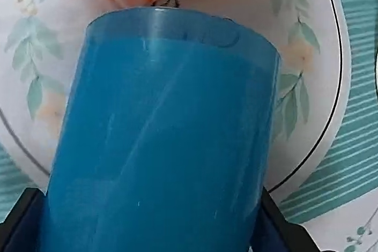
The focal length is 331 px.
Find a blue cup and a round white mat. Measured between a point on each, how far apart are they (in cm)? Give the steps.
Blue cup: at (157, 180), depth ≈ 8.1 cm
Round white mat: at (313, 44), depth ≈ 15.4 cm
Offset in the image plane ≈ 10.0 cm
Depth offset = 15.4 − 8.1 = 7.3 cm
Straight-line distance = √(offset in the image plane² + depth offset²) = √(10.0² + 7.3²) = 12.4 cm
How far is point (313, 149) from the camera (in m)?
0.14
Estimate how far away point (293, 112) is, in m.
0.15
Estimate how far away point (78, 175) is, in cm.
8.8
